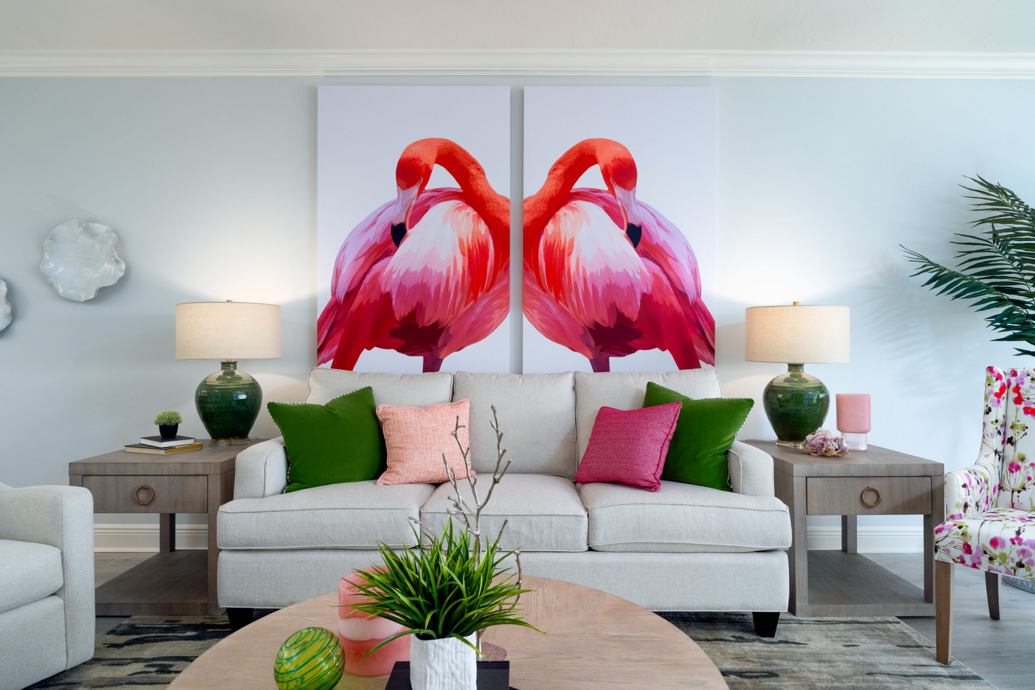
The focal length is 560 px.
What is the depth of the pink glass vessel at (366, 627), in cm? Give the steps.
Edges: (355, 573), (355, 675)
Actual size ≈ 19.1 cm
Size in pixels = 675 - 573 = 102 px
Distance from the camera = focal length * actual size / size in pixels = 560 * 19.1 / 102 = 104.9 cm
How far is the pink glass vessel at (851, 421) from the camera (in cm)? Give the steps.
Edges: (852, 393), (853, 450)
Actual size ≈ 25.3 cm
Size in pixels = sqrt((853 - 852)^2 + (450 - 393)^2) = 57 px
Distance from the camera = focal length * actual size / size in pixels = 560 * 25.3 / 57 = 248.6 cm
